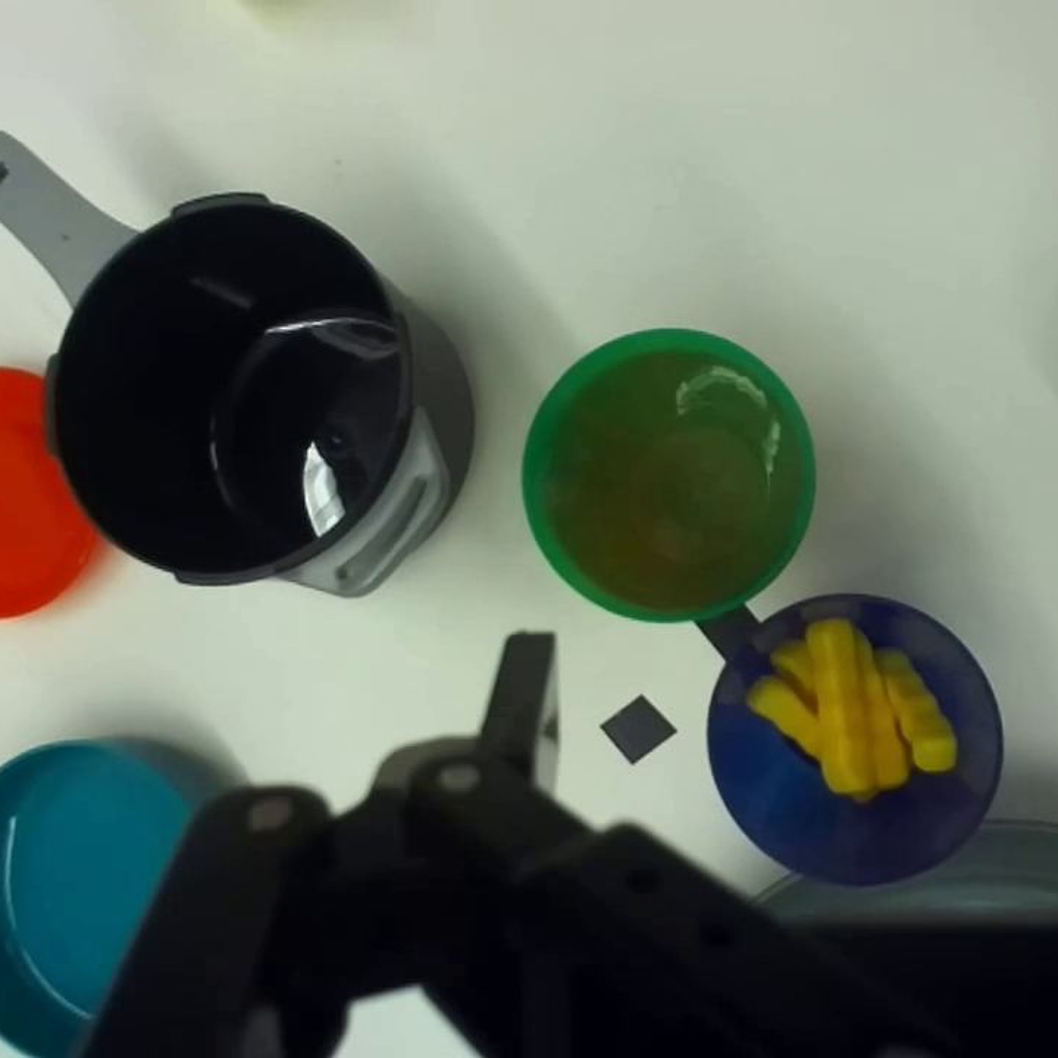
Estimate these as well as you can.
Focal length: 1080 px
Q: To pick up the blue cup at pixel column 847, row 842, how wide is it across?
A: 8.5 centimeters
